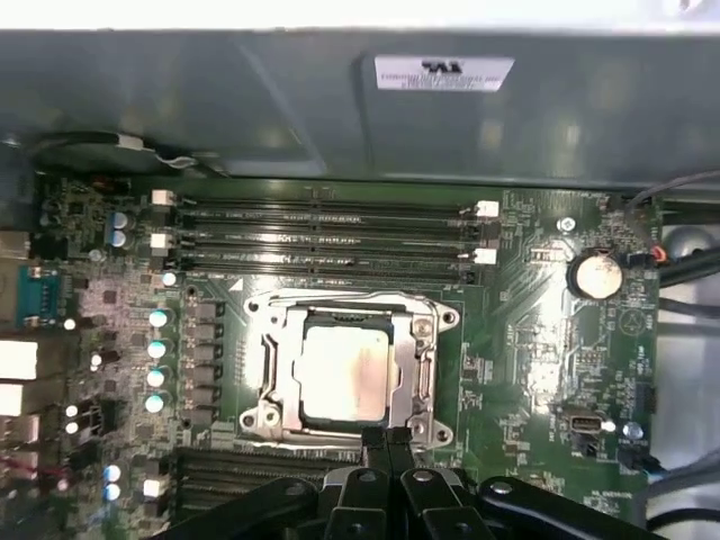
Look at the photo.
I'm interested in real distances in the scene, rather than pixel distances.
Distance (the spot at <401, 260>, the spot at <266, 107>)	4 inches
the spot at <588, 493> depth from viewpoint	8 inches
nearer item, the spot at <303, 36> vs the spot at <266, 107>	the spot at <303, 36>
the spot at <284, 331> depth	8 inches
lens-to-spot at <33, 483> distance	9 inches
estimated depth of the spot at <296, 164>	8 inches
